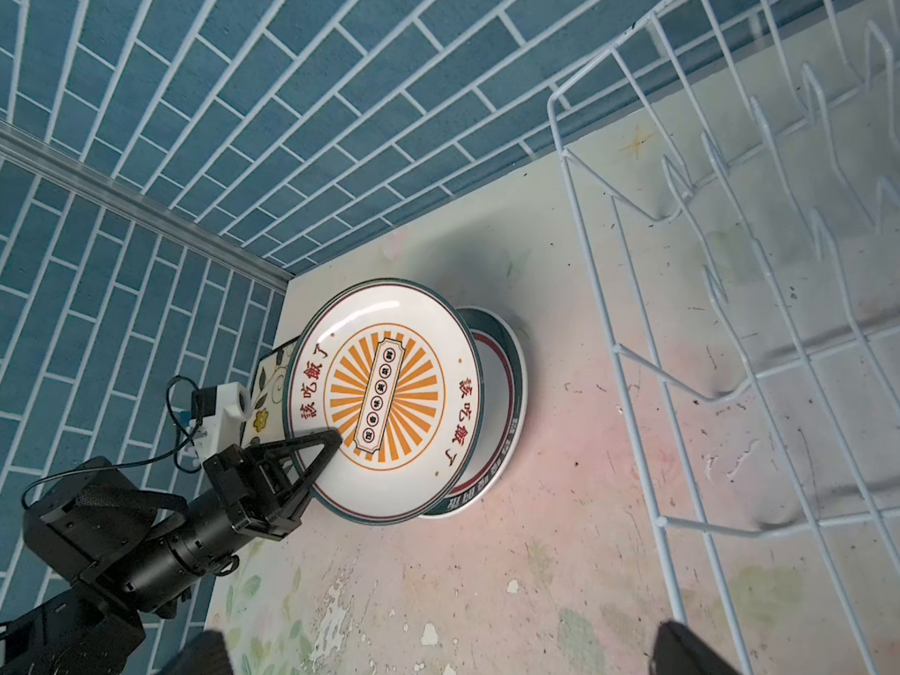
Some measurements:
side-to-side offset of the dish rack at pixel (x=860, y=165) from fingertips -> Right by 270 millimetres.
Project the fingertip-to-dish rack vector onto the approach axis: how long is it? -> 256 millimetres.
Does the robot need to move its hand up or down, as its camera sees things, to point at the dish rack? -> Up.
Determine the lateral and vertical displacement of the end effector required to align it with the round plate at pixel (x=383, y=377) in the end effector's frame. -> Left by 42 millimetres / down by 90 millimetres.
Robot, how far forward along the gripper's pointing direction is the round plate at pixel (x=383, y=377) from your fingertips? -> 302 millimetres.
